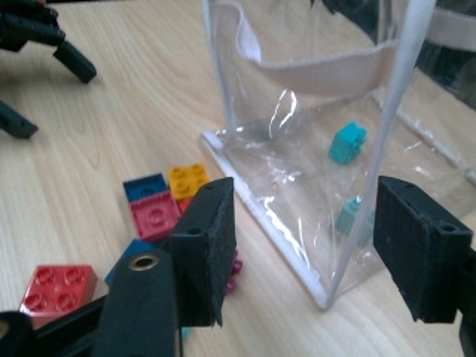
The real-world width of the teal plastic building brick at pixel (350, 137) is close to 0.030 meters.
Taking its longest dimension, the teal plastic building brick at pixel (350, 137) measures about 0.042 meters.
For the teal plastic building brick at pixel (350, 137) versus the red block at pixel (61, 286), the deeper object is the teal plastic building brick.
